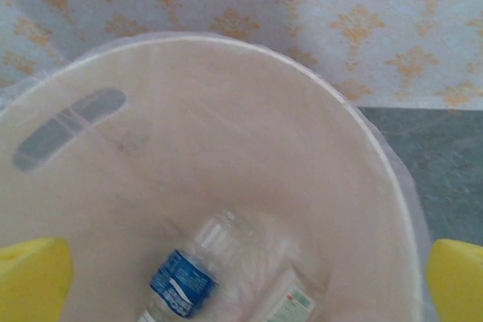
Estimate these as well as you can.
Q: The blue-labelled bottle at (x=181, y=281) stays still: does the gripper need to go right to line up with it?
A: No.
Q: To narrow the gripper's gap from the white-labelled bottle at (x=283, y=317), is a move to the left or to the right needed?
A: right
Q: Considering only down and up in the image, which one brings the gripper closer to the white-labelled bottle at (x=283, y=317)?
A: down
